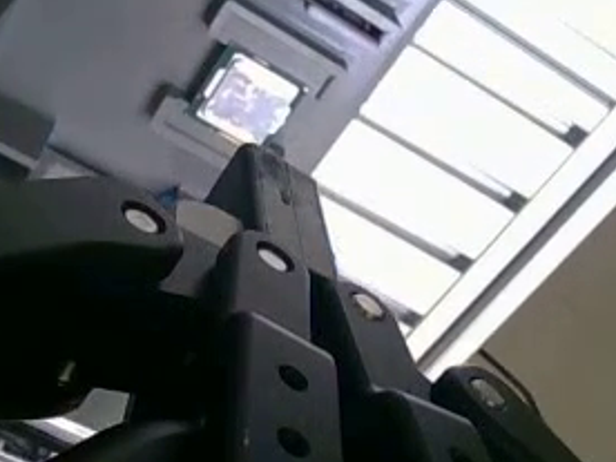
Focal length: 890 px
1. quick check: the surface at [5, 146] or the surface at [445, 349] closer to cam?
the surface at [5, 146]
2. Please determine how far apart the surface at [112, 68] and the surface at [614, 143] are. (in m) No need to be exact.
0.22 meters
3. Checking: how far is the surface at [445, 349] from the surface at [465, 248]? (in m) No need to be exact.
0.06 meters
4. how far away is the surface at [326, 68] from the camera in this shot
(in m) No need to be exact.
0.35 meters
